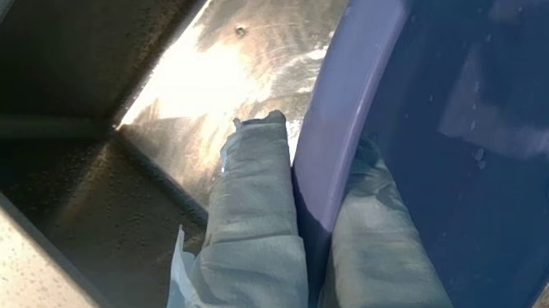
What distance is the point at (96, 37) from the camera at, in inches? 18.2 inches.
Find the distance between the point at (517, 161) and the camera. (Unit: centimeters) 22.4 centimeters.
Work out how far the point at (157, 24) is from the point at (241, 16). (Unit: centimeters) 8.5 centimeters.
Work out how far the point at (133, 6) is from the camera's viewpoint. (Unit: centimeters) 47.8 centimeters.
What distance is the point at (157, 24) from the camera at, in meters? 0.523 meters.
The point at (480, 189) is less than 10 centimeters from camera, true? No.
